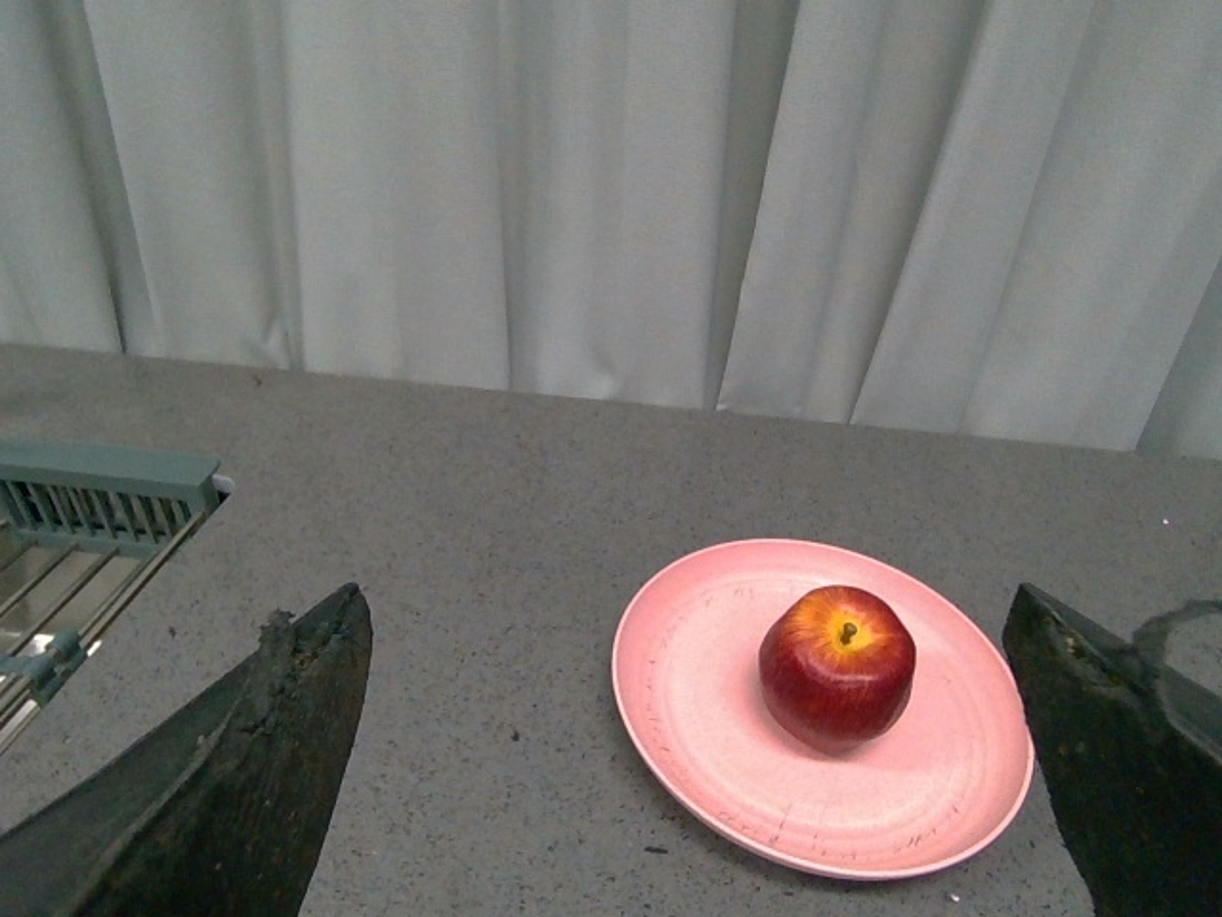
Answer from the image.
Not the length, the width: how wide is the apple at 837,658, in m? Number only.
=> 0.082
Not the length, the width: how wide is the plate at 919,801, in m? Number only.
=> 0.224
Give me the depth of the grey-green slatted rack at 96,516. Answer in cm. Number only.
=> 63.3
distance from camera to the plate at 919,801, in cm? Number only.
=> 38.7
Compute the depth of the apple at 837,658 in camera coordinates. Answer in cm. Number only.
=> 37.7
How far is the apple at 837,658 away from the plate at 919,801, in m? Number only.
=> 0.090
